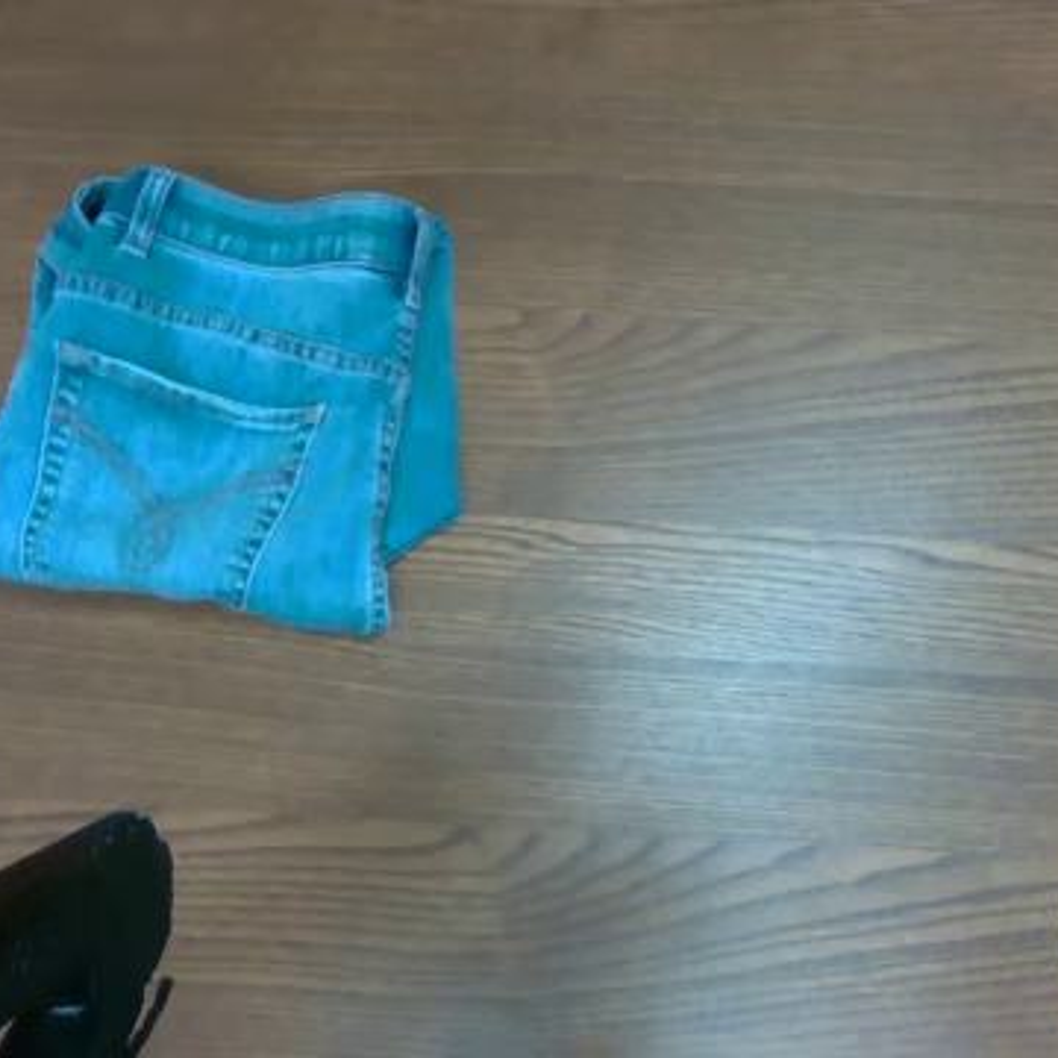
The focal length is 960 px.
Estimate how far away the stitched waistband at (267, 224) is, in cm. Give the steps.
Actual size ≈ 18.2 cm
Edges: (75, 200), (428, 244)
Apparent size = sqrt((428 - 75)^2 + (244 - 200)^2) = 356 px
Depth = focal length * actual size / apparent size = 960 * 18.2 / 356 = 49.1 cm
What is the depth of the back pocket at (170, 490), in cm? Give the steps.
Actual size ≈ 11.7 cm
Edges: (43, 458), (274, 517)
Apparent size = sqrt((274 - 43)^2 + (517 - 458)^2) = 238 px
Depth = focal length * actual size / apparent size = 960 * 11.7 / 238 = 47.2 cm
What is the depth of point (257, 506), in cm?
47.2
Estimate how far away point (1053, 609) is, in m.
0.52
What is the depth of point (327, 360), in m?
0.49
